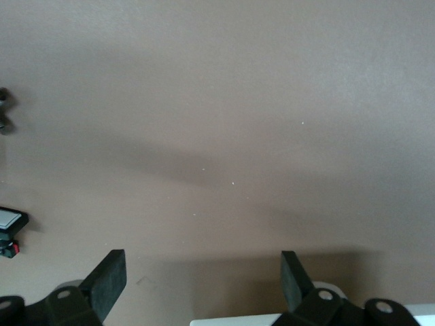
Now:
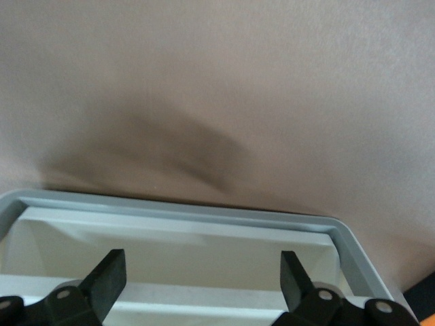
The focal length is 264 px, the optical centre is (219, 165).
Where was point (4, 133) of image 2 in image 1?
[191, 303]
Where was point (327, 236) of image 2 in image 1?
out of view
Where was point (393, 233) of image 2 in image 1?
out of view
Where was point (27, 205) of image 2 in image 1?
out of view
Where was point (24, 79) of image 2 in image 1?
[204, 276]
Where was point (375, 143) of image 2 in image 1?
[405, 269]
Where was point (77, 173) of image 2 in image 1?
[228, 316]
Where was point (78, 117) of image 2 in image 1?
[231, 288]
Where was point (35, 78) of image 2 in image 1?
[210, 275]
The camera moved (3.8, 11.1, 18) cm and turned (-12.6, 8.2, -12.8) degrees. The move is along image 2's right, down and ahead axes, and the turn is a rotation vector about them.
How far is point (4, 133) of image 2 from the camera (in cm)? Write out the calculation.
Same point in image 1: (191, 303)
Lens distortion: small
With the camera's turn undone = (191, 303) rotated by (12.6, -8.2, 12.8) degrees = (134, 226)
Disparity in x = 134 - 4 = 130 px
Pixels from centre = 134 - 219 = -85 px
Depth = (focal length * move right - pixels from centre * move ahead) / disparity = (264 * 3.8 - (-85) * 18) / 130 = (1003.2 - (-1530)) / 130 = 2533.2 / 130 = 19.5 cm
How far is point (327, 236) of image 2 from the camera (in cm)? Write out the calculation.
Same point in image 1: out of view, so can't triangulate
Estimated depth ≈ 22.5 cm
